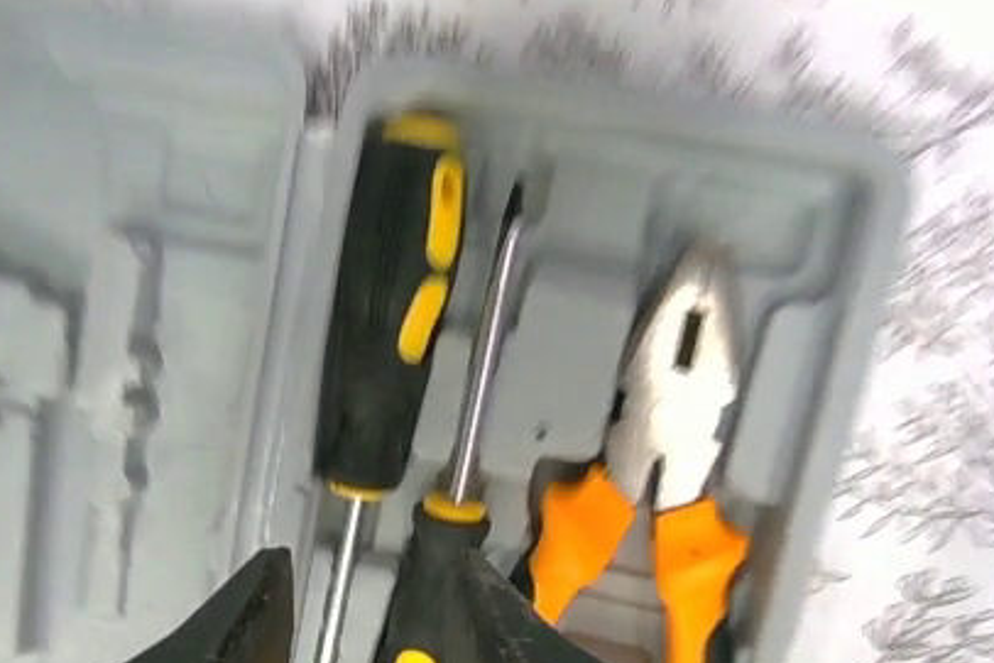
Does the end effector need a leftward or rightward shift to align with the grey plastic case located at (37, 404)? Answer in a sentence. The side of the gripper that the grey plastic case is on is the left.
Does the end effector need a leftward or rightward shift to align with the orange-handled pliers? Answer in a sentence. The side of the gripper that the orange-handled pliers is on is the right.
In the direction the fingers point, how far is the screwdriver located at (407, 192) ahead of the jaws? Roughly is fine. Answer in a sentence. Only counting the approach direction, the screwdriver located at (407, 192) is forward of the fingertip plane by 9 cm.
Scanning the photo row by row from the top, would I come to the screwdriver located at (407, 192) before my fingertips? Yes.
